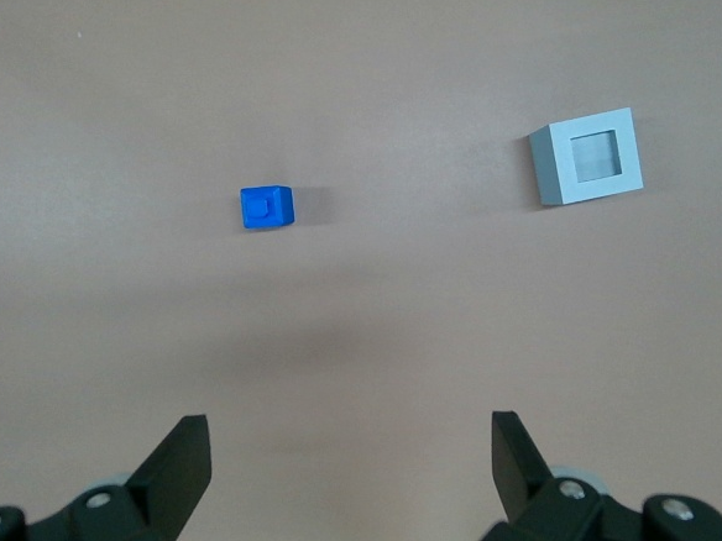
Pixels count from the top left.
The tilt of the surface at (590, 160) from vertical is 88°.
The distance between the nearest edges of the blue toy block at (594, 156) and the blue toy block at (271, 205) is 0.296m.
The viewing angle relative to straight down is 8°.
